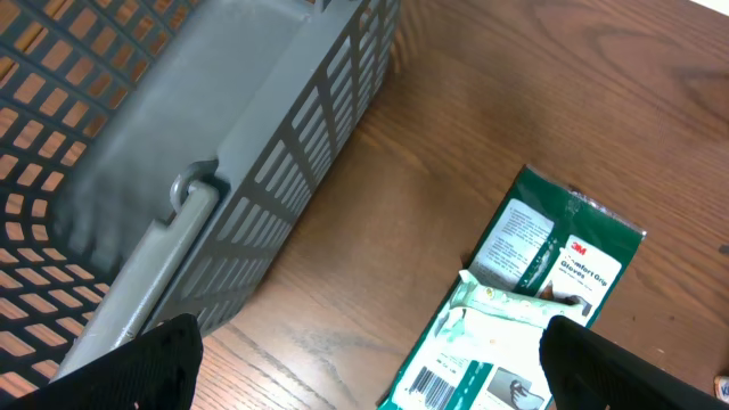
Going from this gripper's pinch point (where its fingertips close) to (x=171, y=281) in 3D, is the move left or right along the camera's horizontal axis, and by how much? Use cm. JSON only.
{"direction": "left", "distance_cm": 7.5}

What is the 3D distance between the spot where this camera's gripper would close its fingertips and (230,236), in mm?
125

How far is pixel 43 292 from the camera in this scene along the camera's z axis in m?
0.304

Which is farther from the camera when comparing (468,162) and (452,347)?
(468,162)

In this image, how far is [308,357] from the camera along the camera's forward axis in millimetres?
378

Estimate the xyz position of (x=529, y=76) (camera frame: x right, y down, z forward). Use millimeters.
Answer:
(190, -152, 434)

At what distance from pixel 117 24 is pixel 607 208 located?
0.529 meters

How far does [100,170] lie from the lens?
1.321ft

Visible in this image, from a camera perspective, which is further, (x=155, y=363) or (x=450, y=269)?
(x=450, y=269)

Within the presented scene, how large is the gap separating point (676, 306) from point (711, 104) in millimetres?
238

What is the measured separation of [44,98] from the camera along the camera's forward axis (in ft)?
1.094

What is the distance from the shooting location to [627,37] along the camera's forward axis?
44.2cm

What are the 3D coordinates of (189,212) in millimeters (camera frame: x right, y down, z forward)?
(-65, 3, 136)

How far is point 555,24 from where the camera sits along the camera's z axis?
1.467 feet

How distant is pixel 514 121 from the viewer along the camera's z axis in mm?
423

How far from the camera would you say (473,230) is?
15.69 inches

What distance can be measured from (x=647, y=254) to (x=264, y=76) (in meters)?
0.459

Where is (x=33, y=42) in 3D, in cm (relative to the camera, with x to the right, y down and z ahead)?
(-27.7, -13.5, 30.4)

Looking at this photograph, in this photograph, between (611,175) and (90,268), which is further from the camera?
(611,175)

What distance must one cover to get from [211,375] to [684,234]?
1.705ft

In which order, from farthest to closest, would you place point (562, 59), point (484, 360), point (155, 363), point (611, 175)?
1. point (562, 59)
2. point (611, 175)
3. point (484, 360)
4. point (155, 363)

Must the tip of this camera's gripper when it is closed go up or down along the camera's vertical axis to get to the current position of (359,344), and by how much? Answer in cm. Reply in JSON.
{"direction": "down", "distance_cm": 10.9}

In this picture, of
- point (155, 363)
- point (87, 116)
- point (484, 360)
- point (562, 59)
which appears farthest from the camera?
point (562, 59)

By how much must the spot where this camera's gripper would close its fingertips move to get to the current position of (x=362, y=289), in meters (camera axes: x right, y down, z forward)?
(-0.004, 0.055, 0.294)

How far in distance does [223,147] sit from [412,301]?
29.2 cm

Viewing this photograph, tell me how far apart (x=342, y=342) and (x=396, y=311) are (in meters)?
0.064

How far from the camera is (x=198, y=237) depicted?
14.5 cm
